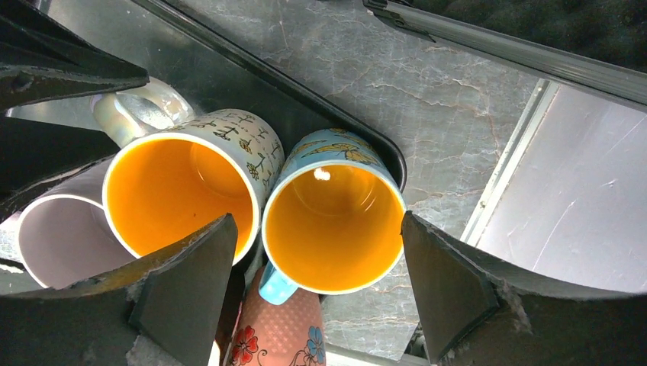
For pixel x=217, y=27 versus pixel x=28, y=163, closer to the camera is pixel x=28, y=163.
The camera's distance to pixel x=400, y=221 comes out to 19 cm.
Between pixel x=159, y=314 and pixel x=545, y=65, the one more in the foreground is pixel x=159, y=314.
The distance between the lens and pixel x=19, y=90 is 13 cm.
The distance between the lens and pixel x=333, y=104 is 28 cm.
The real-world distance between pixel x=400, y=221 and pixel x=217, y=27 is approximately 21 cm.
In the real scene, pixel x=28, y=163 and pixel x=333, y=104 are separated by 21 cm, point to point.
